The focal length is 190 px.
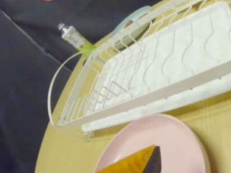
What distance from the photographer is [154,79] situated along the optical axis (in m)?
0.34

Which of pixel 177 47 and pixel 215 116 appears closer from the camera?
pixel 215 116

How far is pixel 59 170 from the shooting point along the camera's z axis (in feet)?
1.63

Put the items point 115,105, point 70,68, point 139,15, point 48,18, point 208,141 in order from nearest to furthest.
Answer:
point 208,141
point 115,105
point 139,15
point 48,18
point 70,68

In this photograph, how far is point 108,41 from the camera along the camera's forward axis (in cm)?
46.6

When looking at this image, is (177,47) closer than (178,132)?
No

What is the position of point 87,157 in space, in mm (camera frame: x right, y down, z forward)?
(-75, 172, 393)

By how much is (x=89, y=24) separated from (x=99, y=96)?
2.037 ft

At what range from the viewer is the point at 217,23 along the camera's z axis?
291 mm

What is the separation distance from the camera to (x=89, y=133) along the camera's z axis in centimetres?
43.3

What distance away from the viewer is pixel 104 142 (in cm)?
36.8

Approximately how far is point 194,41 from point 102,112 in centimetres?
20.9

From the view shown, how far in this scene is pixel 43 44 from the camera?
1.19m

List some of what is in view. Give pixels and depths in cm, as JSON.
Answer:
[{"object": "plate", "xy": [179, 163], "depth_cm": 19.6}, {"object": "dish rack", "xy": [171, 60], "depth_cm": 33.4}]

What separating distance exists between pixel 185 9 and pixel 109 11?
0.48m

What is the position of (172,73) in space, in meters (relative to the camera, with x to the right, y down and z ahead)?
(0.095, -0.026, 0.309)

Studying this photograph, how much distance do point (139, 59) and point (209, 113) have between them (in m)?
0.25

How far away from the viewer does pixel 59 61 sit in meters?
1.25
